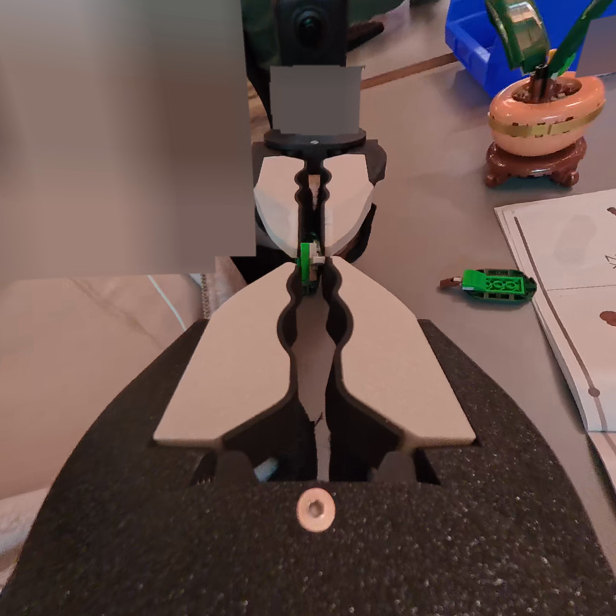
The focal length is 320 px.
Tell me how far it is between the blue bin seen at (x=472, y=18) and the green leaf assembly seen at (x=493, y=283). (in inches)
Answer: 19.6 in
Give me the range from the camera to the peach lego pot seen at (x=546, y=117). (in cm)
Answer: 23.3 cm
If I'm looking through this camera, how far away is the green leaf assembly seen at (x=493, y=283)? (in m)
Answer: 0.230 m
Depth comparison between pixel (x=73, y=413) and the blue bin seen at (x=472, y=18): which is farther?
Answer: the blue bin seen at (x=472, y=18)
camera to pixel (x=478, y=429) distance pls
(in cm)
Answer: 6.6 cm
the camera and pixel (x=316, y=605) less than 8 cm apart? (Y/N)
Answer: Y
